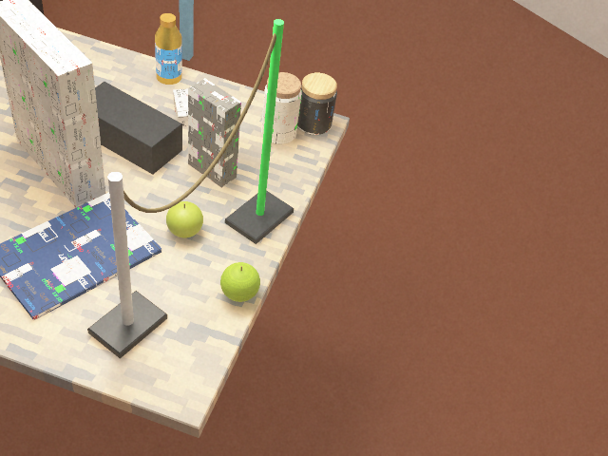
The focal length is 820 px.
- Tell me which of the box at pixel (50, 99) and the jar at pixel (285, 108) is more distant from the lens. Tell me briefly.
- Probably the jar.
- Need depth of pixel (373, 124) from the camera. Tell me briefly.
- 2.92 metres or so.
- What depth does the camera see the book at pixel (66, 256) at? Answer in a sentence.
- I'd estimate 1.34 metres.
